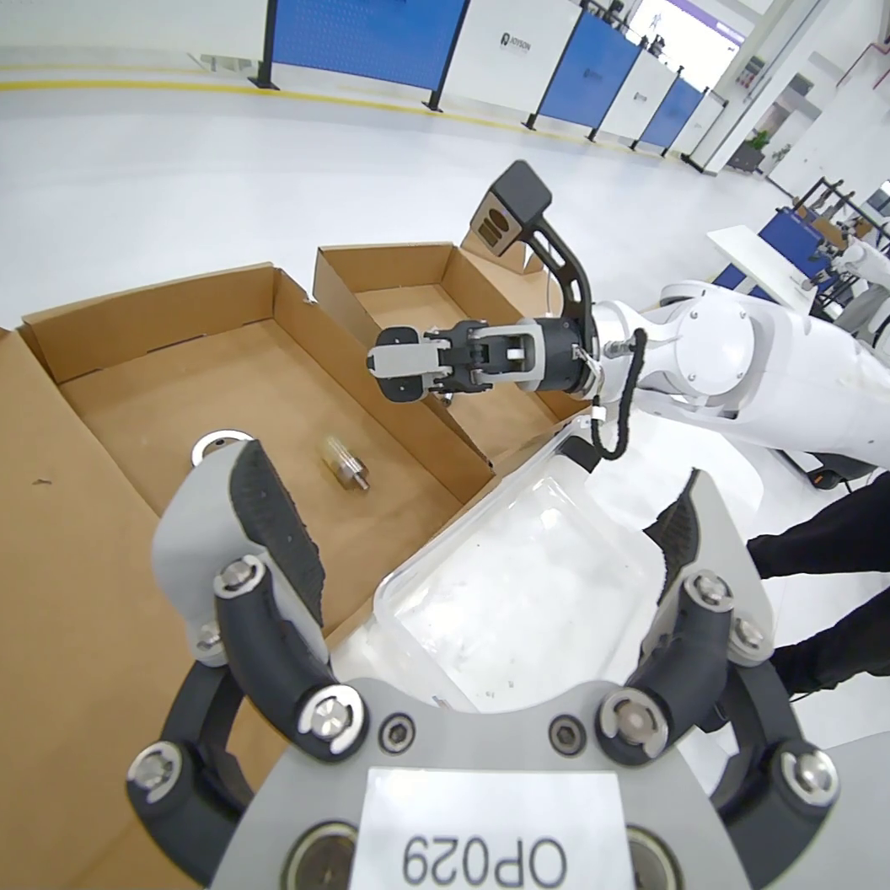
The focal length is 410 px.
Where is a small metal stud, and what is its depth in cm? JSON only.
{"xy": [342, 460], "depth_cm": 36.4}
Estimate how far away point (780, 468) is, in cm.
218.9
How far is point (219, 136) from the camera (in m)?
1.648
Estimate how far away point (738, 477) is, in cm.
67.1
